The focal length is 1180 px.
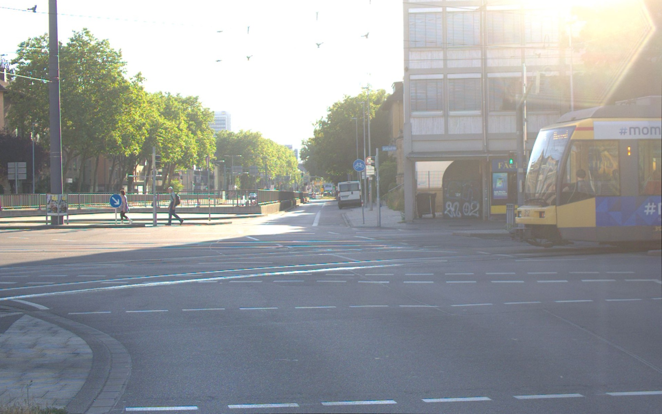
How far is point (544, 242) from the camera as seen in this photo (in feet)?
87.7

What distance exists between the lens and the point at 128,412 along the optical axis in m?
7.99

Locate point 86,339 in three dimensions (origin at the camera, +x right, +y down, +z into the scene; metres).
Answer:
(-2.45, 1.37, 11.94)

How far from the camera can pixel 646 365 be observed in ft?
33.9

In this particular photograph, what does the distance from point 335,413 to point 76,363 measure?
317cm

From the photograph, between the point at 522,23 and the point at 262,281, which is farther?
the point at 522,23

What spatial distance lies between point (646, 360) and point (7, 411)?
19.3ft

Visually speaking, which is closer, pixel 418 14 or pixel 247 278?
pixel 247 278

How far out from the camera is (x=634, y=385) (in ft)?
30.2

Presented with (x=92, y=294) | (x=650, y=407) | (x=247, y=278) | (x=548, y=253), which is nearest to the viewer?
(x=650, y=407)

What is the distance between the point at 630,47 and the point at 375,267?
29166 millimetres

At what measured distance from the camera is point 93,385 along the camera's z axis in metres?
9.18

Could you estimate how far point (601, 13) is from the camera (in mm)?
48820

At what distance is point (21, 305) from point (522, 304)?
6.54 m

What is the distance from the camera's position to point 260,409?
26.8ft

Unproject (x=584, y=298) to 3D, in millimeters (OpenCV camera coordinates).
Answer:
(3496, 1300, 16159)

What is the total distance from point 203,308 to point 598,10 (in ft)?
123

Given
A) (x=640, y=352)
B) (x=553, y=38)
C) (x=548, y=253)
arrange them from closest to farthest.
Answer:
(x=640, y=352), (x=548, y=253), (x=553, y=38)

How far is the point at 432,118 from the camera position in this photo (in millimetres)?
55185

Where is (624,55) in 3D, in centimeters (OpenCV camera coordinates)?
(1223, -607, 4882)

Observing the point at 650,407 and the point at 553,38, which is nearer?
the point at 650,407

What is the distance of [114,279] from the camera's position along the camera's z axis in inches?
790

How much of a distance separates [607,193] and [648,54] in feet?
78.4
